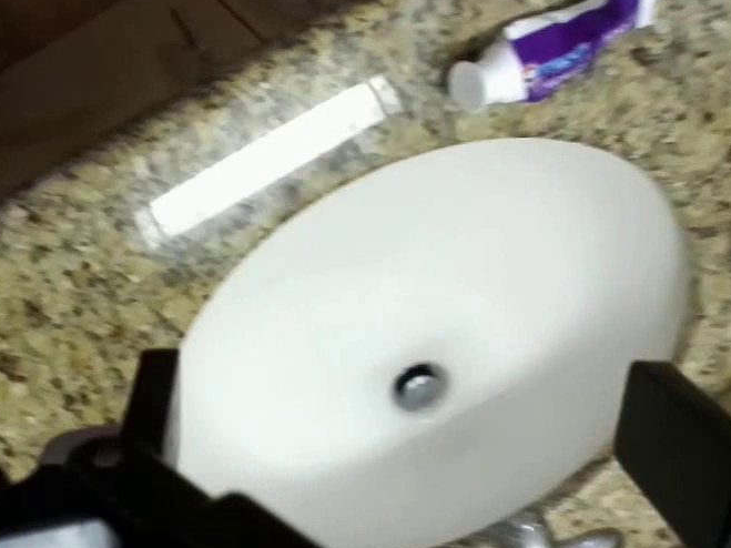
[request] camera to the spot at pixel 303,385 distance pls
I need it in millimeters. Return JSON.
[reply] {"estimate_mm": 715}
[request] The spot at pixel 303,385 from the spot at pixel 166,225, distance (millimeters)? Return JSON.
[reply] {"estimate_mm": 252}
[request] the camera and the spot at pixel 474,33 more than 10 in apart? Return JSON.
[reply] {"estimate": true}
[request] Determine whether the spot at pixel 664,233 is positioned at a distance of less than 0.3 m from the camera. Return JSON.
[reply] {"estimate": false}
